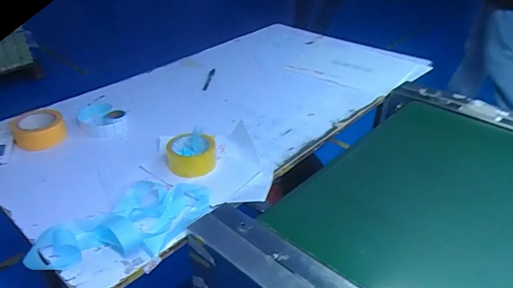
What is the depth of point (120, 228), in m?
0.630
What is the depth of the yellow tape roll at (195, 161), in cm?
81.9
